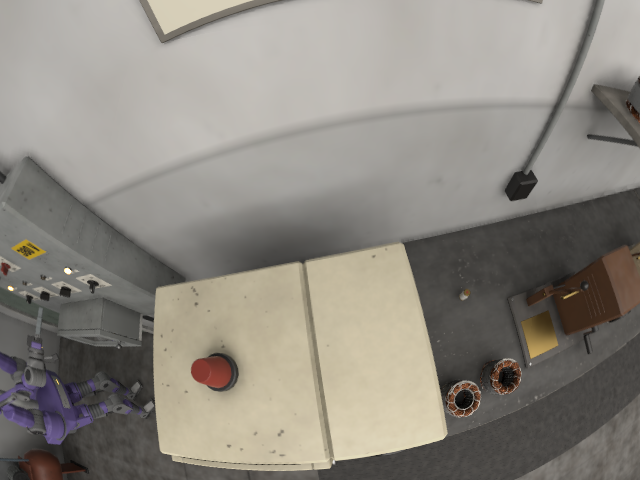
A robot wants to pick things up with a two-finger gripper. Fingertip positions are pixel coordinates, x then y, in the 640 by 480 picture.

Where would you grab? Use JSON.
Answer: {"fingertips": [[212, 398], [214, 346]]}

